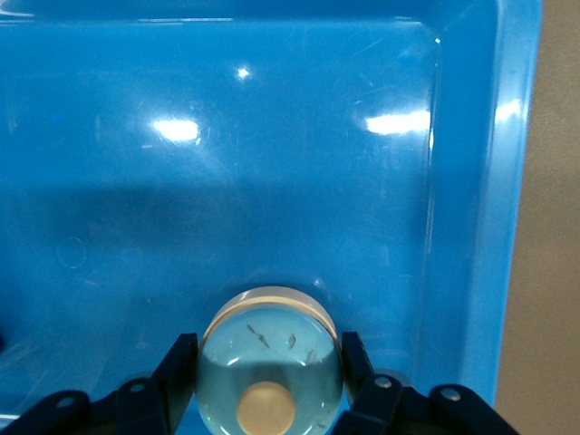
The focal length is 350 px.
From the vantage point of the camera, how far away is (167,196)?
0.547 feet

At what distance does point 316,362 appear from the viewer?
125 mm

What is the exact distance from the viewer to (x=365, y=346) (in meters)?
0.168

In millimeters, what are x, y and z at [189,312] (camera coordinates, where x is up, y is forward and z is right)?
(-47, 175, -51)

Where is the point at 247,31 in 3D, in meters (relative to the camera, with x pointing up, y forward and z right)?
(0.082, 0.152, -0.019)

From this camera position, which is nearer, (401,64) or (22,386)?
(401,64)

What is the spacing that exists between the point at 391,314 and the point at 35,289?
181 mm

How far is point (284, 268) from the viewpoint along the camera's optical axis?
16.7 cm

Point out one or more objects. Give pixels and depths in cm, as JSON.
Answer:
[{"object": "pale-blue bell", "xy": [270, 358], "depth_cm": 12.1}, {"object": "tray", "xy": [272, 162], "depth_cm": 16.0}]

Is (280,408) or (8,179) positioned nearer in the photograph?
(280,408)

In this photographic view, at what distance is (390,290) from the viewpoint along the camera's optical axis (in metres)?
0.163

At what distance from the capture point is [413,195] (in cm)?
15.6

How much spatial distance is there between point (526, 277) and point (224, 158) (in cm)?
14.9

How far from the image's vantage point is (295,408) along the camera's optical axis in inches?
4.75

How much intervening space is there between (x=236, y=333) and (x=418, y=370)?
0.094 metres

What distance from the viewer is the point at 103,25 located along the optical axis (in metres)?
0.157

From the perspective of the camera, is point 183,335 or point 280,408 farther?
point 183,335

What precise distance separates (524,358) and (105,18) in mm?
248
